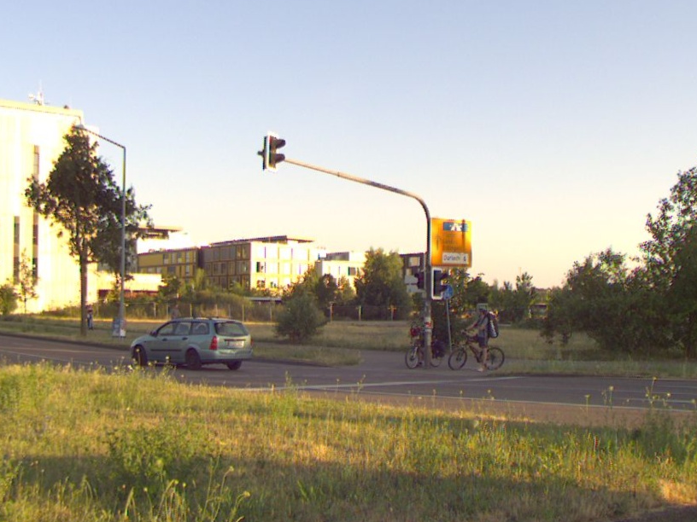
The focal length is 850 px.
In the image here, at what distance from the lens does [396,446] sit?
7926 mm

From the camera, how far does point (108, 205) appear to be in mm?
45622

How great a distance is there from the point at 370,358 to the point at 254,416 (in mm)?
19662

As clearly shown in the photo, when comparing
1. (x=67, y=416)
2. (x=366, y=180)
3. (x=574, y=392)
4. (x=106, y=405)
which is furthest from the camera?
(x=366, y=180)

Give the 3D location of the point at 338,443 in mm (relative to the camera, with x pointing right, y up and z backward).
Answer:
(-105, -1770, -8411)

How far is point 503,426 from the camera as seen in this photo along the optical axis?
9.09m

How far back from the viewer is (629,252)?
3288 cm

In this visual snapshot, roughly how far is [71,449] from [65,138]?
129ft

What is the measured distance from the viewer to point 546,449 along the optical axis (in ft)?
27.0

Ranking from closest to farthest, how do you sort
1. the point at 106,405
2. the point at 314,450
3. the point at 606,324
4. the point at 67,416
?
the point at 314,450
the point at 67,416
the point at 106,405
the point at 606,324

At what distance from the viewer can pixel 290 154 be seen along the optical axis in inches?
925

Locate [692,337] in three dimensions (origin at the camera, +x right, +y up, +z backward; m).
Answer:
(12.76, -2.76, -32.30)

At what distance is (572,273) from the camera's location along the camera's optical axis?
108 ft

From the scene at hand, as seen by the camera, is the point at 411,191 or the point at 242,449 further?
the point at 411,191

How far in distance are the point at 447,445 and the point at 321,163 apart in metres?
16.6

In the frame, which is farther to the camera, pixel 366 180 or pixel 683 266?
pixel 683 266

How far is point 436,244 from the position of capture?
88.4 feet

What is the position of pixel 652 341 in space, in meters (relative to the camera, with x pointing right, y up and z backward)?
(11.66, -3.02, -33.31)

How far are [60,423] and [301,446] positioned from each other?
9.56 feet

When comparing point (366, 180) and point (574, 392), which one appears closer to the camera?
point (574, 392)

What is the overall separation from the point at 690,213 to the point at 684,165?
5.97 ft

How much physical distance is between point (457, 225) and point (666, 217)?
33.7 feet

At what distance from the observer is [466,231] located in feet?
90.7
